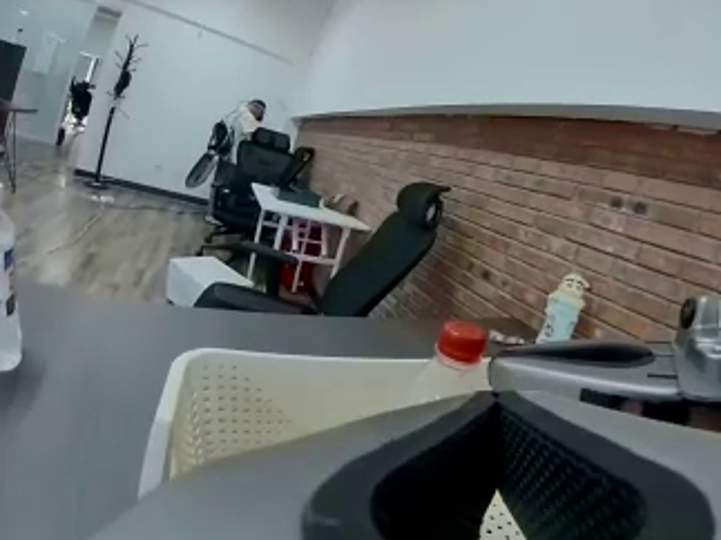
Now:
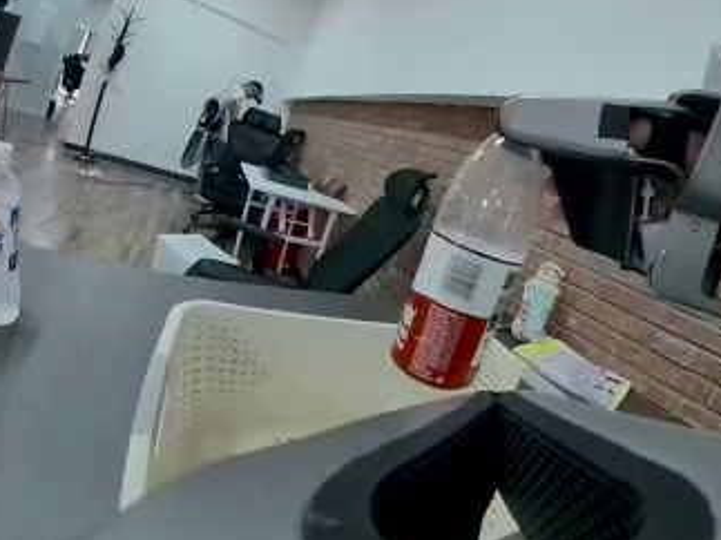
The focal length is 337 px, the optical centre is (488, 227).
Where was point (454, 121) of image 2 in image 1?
[464, 132]
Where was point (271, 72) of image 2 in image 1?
[277, 91]
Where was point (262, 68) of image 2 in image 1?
[268, 87]
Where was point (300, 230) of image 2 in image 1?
[313, 249]
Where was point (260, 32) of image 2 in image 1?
[264, 52]
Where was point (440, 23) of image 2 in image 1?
[445, 33]
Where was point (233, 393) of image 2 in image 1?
[247, 443]
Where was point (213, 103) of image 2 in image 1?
[221, 126]
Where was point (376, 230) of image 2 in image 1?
[390, 247]
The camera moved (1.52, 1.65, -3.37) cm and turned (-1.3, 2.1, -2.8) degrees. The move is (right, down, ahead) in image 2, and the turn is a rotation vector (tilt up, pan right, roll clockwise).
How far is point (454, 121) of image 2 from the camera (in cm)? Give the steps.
Same point in image 1: (464, 132)
Lens distortion: small
Corrected for the turn = (464, 132) rotated by (1.3, -2.1, 2.8) degrees = (456, 122)
Parallax in x = 456 - 454 = 2 px, too small to triangulate
Depth ≈ 148.3 cm
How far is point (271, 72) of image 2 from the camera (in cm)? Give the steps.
Same point in image 1: (277, 91)
Lens distortion: too large to triangulate
Depth ≈ 377.3 cm
